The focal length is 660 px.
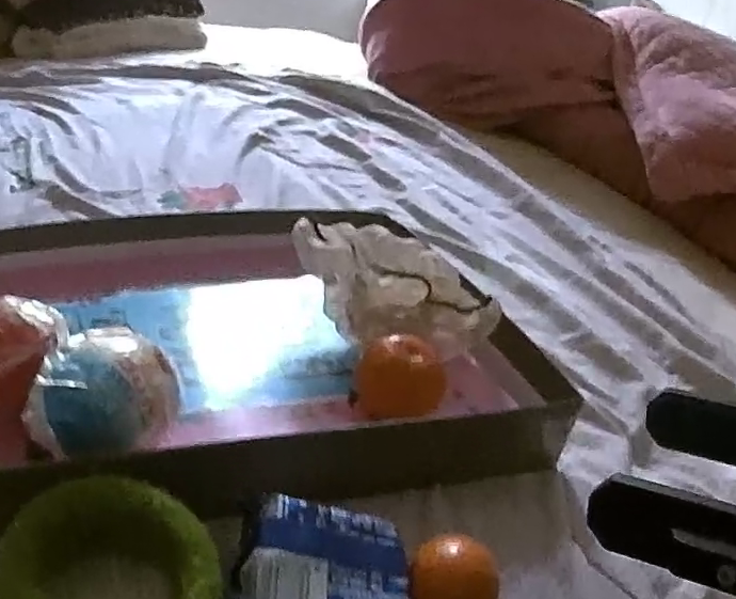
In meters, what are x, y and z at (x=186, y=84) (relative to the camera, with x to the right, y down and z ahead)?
(-0.223, -0.301, 0.846)

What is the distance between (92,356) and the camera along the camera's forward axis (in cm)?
21.2

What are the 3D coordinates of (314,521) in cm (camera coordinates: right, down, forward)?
(-1.6, 6.9, 19.7)

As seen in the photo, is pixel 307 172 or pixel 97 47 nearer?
pixel 307 172

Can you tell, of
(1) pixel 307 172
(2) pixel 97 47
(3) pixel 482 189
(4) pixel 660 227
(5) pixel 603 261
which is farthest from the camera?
(2) pixel 97 47

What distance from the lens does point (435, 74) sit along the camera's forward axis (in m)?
0.962

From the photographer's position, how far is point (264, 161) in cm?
61.6

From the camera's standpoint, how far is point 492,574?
0.200 meters

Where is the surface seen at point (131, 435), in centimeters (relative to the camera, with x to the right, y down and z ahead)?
(-8.0, 4.5, 21.0)

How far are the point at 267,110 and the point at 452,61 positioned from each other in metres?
0.344

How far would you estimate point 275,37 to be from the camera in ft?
5.035

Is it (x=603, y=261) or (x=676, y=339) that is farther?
(x=603, y=261)

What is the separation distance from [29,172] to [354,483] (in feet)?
1.402

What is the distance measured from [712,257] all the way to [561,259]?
1.102 ft

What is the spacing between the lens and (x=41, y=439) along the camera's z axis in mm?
195

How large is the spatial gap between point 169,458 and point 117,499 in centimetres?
2.4

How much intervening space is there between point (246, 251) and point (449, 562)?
0.283m

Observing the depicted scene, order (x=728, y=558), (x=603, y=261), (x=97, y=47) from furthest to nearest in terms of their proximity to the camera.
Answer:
(x=97, y=47), (x=603, y=261), (x=728, y=558)

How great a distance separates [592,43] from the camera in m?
0.942

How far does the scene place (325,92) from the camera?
880 mm

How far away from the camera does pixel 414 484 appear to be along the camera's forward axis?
26.9 centimetres

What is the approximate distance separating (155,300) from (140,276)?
0.106 ft

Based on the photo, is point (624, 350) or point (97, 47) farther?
point (97, 47)
